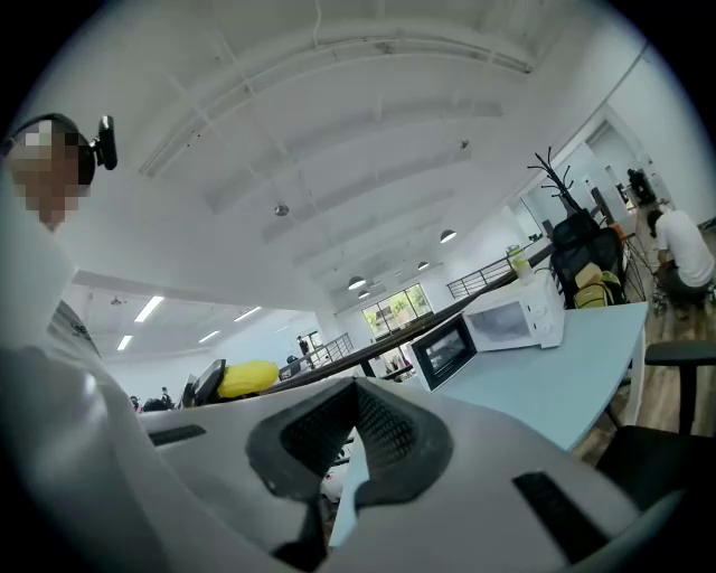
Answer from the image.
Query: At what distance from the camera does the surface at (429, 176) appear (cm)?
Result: Approximately 345.0 cm.
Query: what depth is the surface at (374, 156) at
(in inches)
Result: 98.8 in, roughly.
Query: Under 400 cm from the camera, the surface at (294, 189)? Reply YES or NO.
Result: YES
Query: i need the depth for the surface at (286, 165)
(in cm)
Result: The camera is 198.8 cm from the surface at (286, 165).
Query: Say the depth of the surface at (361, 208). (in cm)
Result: 371.8 cm or so.
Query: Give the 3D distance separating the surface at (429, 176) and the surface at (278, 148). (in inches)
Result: I'd say 133.1 in.
